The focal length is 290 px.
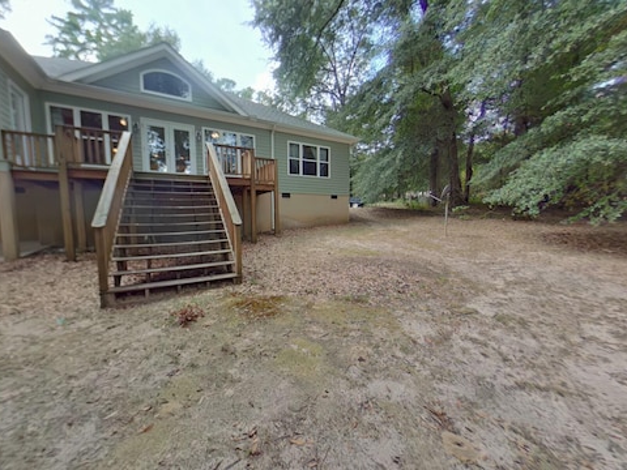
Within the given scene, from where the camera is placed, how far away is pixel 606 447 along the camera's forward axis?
1879mm

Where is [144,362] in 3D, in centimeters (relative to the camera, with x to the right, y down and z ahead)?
(-153, 114, 252)

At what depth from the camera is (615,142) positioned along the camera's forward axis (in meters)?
6.14

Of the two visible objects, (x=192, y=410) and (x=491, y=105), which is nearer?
(x=192, y=410)

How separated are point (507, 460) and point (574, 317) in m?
2.85

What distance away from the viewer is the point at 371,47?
48.3 feet

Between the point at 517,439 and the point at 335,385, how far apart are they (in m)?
1.18

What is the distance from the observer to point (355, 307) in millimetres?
3854

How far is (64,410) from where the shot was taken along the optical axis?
75.6 inches

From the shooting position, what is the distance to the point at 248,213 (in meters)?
9.37

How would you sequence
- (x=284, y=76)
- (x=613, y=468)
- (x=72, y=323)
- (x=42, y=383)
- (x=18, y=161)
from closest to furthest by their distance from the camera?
(x=613, y=468) → (x=42, y=383) → (x=72, y=323) → (x=18, y=161) → (x=284, y=76)

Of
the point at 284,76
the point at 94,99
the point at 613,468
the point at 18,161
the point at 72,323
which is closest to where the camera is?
the point at 613,468

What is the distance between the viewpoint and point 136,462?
1565mm

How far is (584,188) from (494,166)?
321 cm

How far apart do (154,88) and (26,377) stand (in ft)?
29.8

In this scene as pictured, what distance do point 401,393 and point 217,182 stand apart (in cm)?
513

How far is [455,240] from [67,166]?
975 cm

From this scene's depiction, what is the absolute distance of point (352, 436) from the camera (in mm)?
1850

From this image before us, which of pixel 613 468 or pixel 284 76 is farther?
pixel 284 76

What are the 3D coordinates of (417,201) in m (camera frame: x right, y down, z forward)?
(7.29, -2.39, 21.47)

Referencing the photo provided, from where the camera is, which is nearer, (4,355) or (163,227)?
(4,355)

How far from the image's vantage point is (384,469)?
64.7 inches

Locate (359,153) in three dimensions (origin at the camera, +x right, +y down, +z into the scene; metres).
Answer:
(3.12, -5.72, 20.73)
